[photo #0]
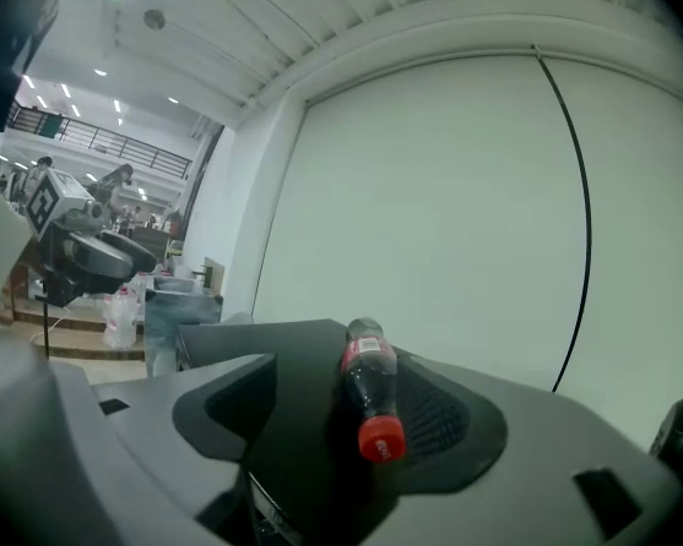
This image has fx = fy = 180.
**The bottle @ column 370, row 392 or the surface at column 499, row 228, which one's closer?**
The bottle @ column 370, row 392

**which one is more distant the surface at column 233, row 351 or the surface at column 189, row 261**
The surface at column 189, row 261

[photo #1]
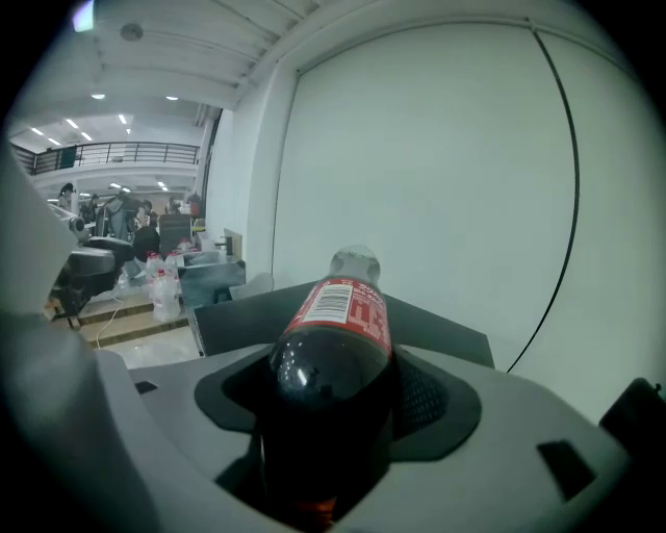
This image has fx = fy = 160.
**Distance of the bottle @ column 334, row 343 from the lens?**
About 0.075m

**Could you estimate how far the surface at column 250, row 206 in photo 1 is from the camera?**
About 1.082m

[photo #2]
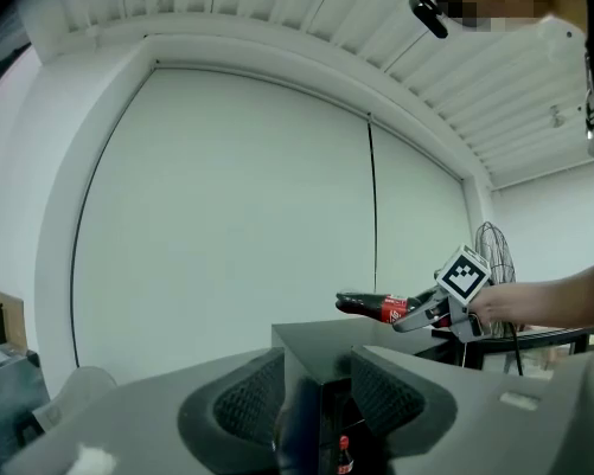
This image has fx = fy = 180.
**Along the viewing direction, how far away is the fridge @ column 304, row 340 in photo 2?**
About 0.335m

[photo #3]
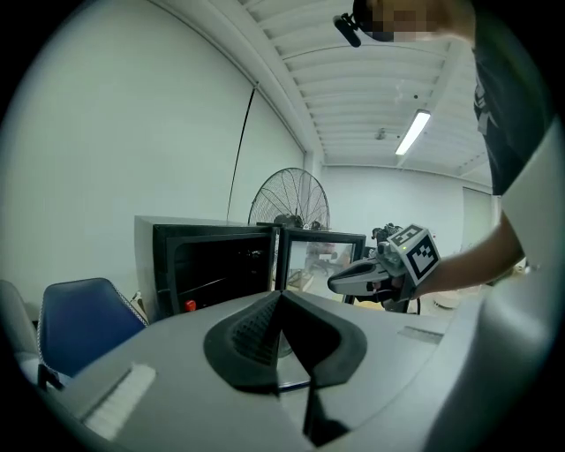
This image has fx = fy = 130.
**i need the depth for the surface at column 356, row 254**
About 0.524m

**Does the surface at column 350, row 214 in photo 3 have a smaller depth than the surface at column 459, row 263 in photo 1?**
No

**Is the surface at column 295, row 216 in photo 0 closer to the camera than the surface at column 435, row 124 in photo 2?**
Yes

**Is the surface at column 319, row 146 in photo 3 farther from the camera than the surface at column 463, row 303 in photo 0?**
Yes

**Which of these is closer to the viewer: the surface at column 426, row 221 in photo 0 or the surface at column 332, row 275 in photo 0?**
The surface at column 426, row 221 in photo 0

